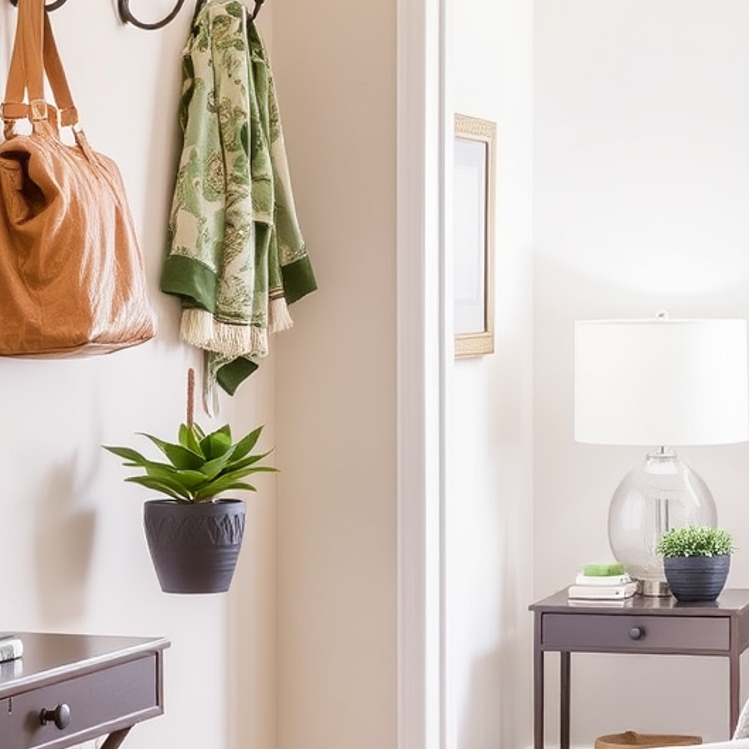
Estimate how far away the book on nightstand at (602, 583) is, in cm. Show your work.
Edge pixels: (566, 590), (638, 590)
True size ~ 17.6 cm
Size in pixels = 638 - 566 = 72 px
Focal length ~ 2130 px
Distance = focal length * true size / size in pixels = 2130 * 17.6 / 72 = 520.7 cm
